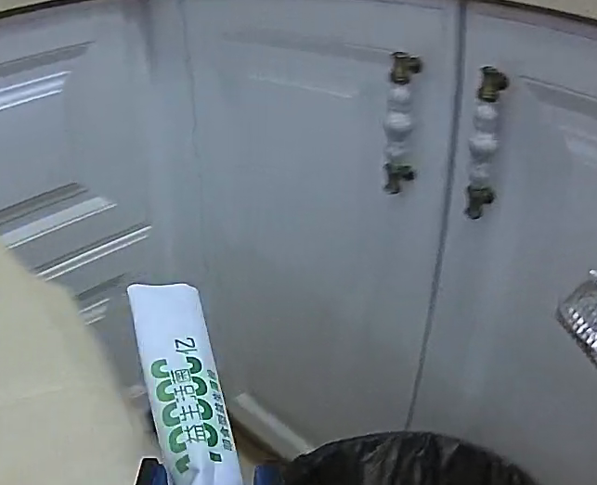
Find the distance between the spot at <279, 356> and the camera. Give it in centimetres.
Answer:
Its depth is about 73.0 centimetres.
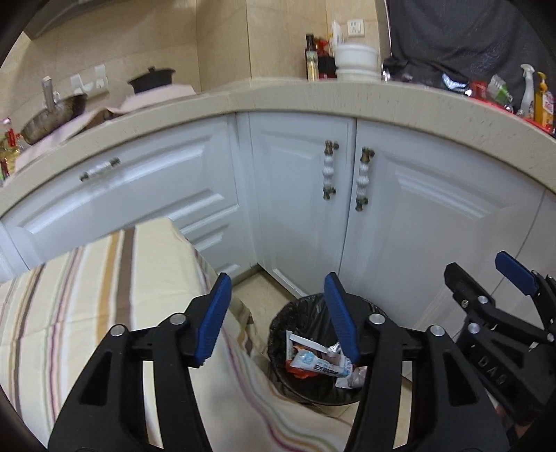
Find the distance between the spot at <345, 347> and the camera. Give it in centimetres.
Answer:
Its depth is about 7.2 centimetres.
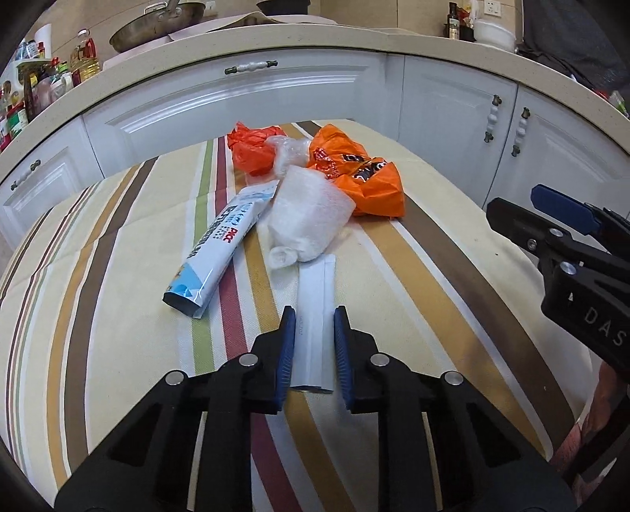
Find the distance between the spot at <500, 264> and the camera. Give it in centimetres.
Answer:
Its depth is about 14.9 centimetres.
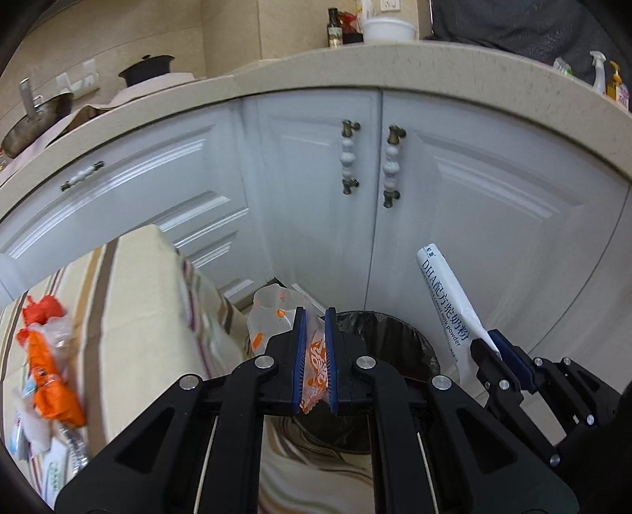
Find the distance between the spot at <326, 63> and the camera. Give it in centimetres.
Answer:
Its depth is about 26.7 centimetres.
